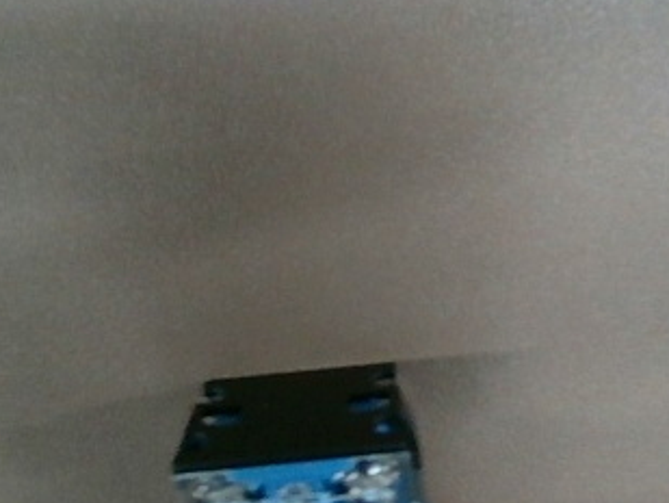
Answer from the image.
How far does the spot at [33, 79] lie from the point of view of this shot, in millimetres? 127
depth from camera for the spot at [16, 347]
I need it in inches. 5.6
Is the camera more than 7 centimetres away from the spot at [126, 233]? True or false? True.
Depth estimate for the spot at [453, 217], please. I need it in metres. 0.132
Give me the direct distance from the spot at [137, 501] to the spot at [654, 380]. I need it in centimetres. 9.4
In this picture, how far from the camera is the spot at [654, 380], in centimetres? 14.0
